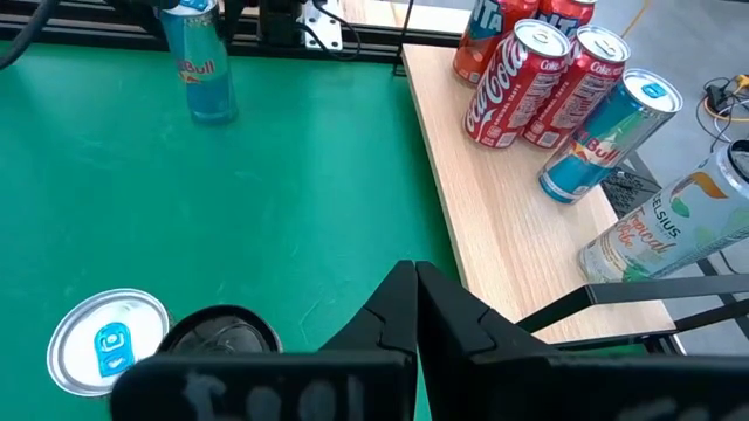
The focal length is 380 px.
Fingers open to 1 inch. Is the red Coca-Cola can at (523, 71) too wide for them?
Yes.
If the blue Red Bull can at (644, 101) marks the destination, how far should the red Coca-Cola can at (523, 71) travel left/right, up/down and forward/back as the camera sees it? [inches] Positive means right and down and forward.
(3.3, 1.5, -1.5)
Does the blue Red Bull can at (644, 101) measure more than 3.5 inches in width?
No.
